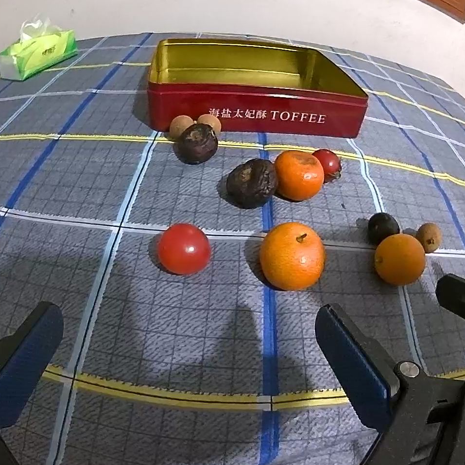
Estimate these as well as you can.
To push the red tomato located at 182,246 toward the green tissue pack located at 42,46, which side of the red tomato located at 182,246 does my hand go on, left or right, from the camera's view?
right
Moving a pointer rightward across the image, is the red tomato located at 182,246 reached after the green tissue pack located at 42,46?
yes
If the green tissue pack located at 42,46 and the red tomato located at 182,246 were each packed in a box cut exactly to size, which box would the green tissue pack located at 42,46 go into, the smaller box or the bigger box?
the bigger box
A time-of-flight sensor at the camera times light round trips. Which gives the shorter round trip: the red tomato located at 182,246 or the green tissue pack located at 42,46?
the red tomato
